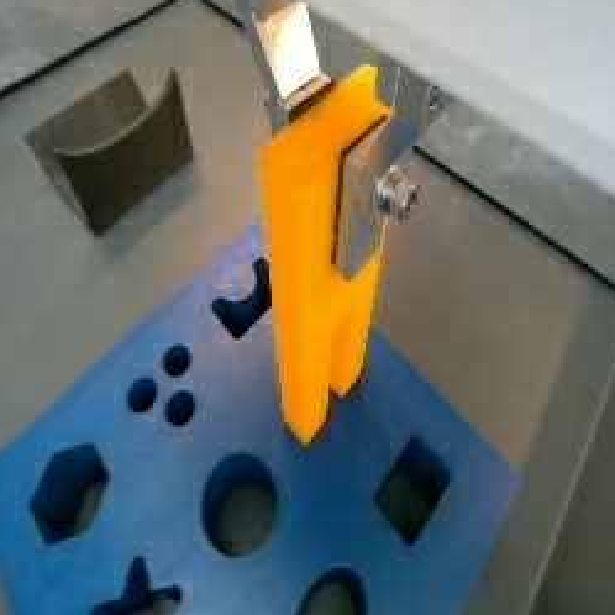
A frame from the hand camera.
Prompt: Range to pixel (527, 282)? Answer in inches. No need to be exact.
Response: around 14 in

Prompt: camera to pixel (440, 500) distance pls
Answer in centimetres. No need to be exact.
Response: around 22 cm

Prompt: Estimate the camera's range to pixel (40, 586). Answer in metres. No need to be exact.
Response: around 0.20 m

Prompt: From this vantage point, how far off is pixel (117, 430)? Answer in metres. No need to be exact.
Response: around 0.23 m

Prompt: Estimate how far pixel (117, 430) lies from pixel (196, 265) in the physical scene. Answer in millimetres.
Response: around 147 mm

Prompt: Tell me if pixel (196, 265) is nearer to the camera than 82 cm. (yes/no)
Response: yes

